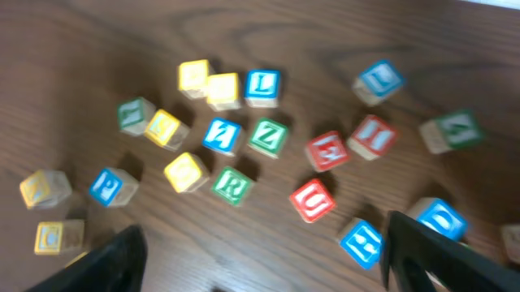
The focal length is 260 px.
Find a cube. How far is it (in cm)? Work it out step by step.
Position in the image: (45, 189)
Opposite edges: (37, 171), (53, 206)
Apparent span = √((53 - 37)² + (206 - 171)²) = 38 px
True span ≈ 4.5 cm
Depth = focal length × true span / apparent span = 260 × 4.5 / 38 = 30.8 cm
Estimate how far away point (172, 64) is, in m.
0.325
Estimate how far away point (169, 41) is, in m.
0.332
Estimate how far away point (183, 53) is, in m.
0.325
